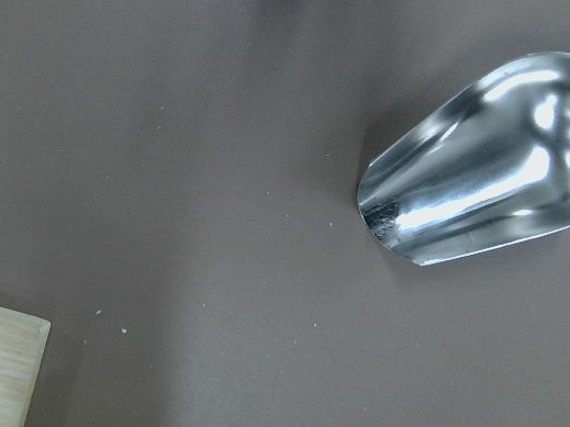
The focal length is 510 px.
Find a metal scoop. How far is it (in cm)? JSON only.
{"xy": [479, 190], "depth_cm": 29.2}
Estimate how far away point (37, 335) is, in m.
0.30
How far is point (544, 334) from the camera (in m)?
0.32
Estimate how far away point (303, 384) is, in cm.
31.5
